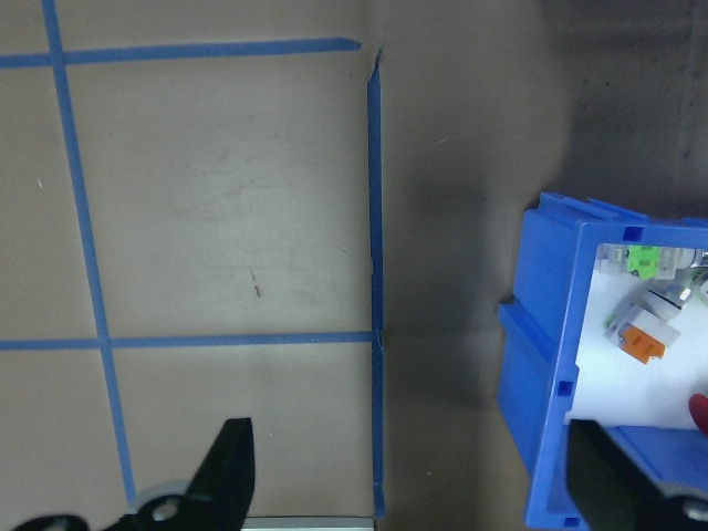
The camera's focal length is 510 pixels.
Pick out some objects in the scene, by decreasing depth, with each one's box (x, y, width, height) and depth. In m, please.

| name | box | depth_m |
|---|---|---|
| orange and white connector | [605, 281, 88, 83] | 0.378 |
| green and white connector | [595, 244, 113, 36] | 0.365 |
| blue plastic bin | [498, 194, 210, 335] | 0.352 |

